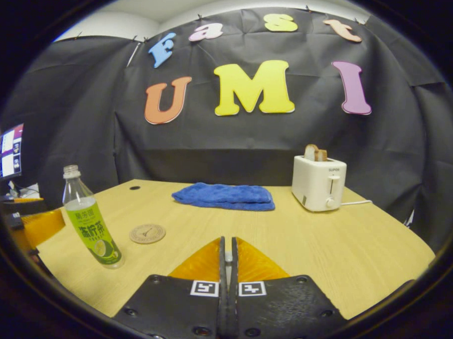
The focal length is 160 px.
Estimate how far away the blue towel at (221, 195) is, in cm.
55.6
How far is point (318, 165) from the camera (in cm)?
39.9
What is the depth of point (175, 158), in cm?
76.5
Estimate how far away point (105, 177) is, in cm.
76.3
